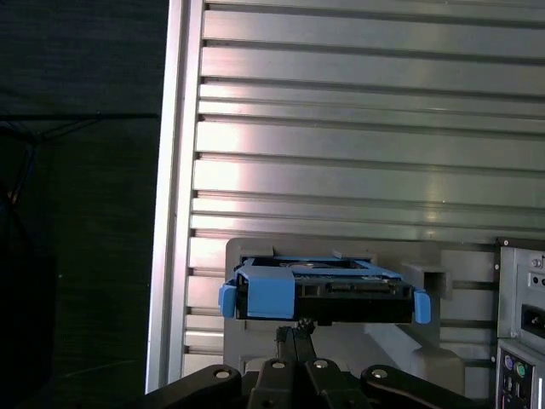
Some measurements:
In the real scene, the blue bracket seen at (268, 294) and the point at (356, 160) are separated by twenty-one centimetres, point to point.
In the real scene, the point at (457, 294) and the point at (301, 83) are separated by twenty-seven centimetres, point to point.
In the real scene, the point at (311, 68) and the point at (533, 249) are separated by twenty-eight centimetres, point to point.
